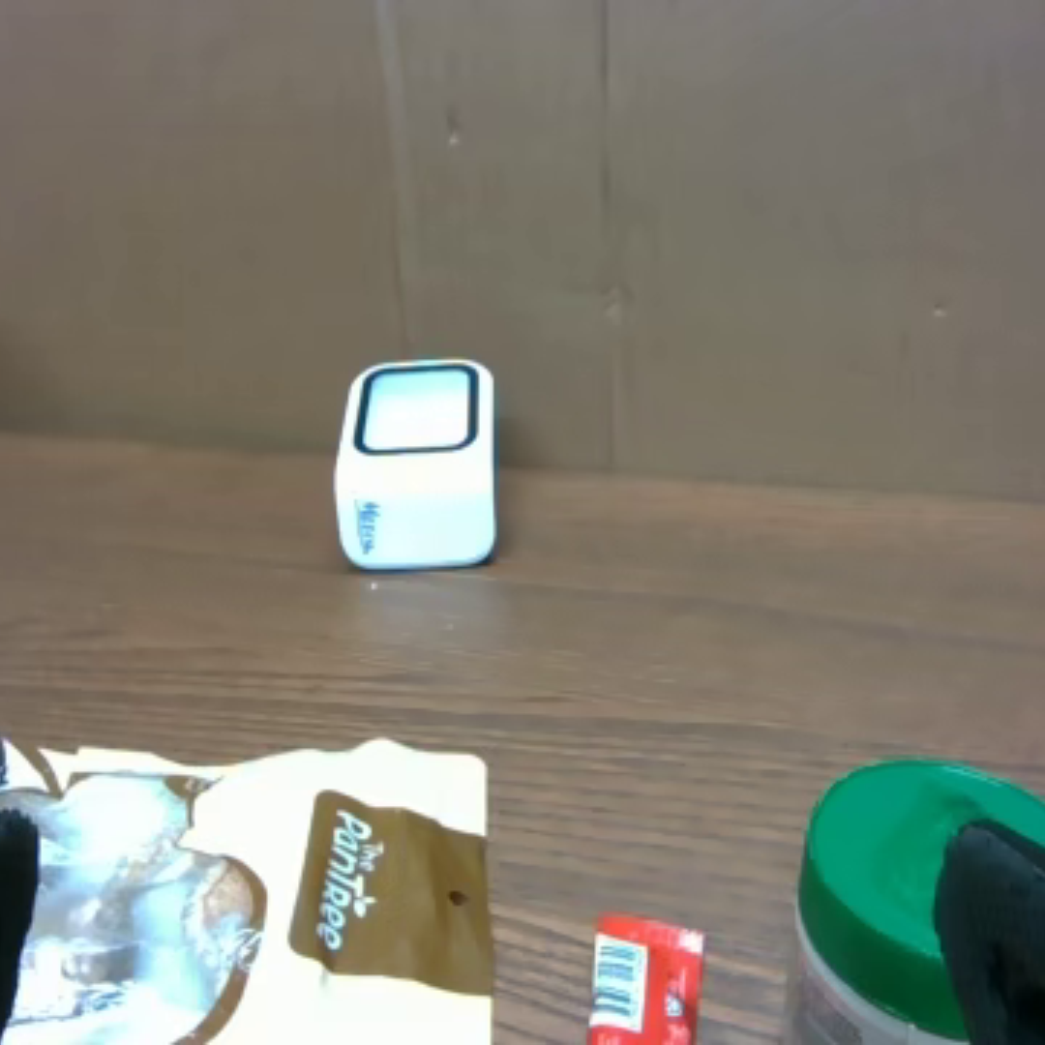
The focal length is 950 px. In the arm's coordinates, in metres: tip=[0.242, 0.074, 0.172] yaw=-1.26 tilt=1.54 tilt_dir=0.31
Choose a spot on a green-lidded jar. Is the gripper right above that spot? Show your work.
Green-lidded jar: pixel (875, 849)
Going straight down, the gripper lands: below the picture
Offset right in the picture ≈ 0.080 m
Offset up in the picture ≈ 0.088 m
Picture right, in the arm's axes = (cos(yaw), sin(yaw)) = (cos(-1.26), sin(-1.26)) = (0.306, -0.952)
Picture up, in the arm's axes = (-sin(yaw), cos(yaw)) = (0.952, 0.306)
Move = offset right · picture right + offset up · picture up = 0.080 · (0.306, -0.952) + 0.088 · (0.952, 0.306) = (0.108, -0.049) m
New position = tip + move = (0.242, 0.074) + (0.108, -0.049) = (0.350, 0.025) m
Length of the move = √(0.108² + (-0.049)²) = 0.119 m
Lined up (within 0.02 m)? 0.119 ≥ 0.02, so no
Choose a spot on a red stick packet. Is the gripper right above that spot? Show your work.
Red stick packet: pixel (645, 982)
Going straight down, the gripper lands: below the picture
Offset right in the picture ≈ 0.034 m
Offset up in the picture ≈ 0.121 m
Picture right, in the arm's axes = (cos(yaw), sin(yaw)) = (cos(-1.26), sin(-1.26)) = (0.306, -0.952)
Picture up, in the arm's axes = (-sin(yaw), cos(yaw)) = (0.952, 0.306)
Move = offset right · picture right + offset up · picture up = 0.034 · (0.306, -0.952) + 0.121 · (0.952, 0.306) = (0.126, 0.005) m
New position = tip + move = (0.242, 0.074) + (0.126, 0.005) = (0.368, 0.079) m
Length of the move = √(0.126² + 0.005²) = 0.126 m
Lined up (within 0.02 m)? 0.126 ≥ 0.02, so no
